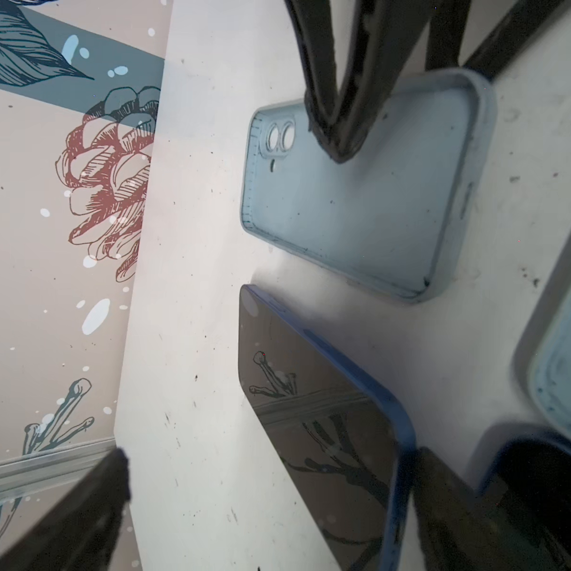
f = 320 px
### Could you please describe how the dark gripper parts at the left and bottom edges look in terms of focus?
Blurry and out of focus

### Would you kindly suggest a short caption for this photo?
Phone and cases on a white table

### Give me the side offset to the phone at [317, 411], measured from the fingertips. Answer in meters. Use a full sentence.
The off-center distance of the phone at [317, 411] from the gripper centerline is 0.025m to the right.

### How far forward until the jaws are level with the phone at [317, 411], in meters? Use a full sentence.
For the fingertips to be even with the phone at [317, 411], the arm must advance 0.049m.

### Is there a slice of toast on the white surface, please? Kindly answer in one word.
No

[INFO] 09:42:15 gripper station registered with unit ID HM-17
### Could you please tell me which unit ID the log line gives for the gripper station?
The unit ID for the gripper station is HM-17.

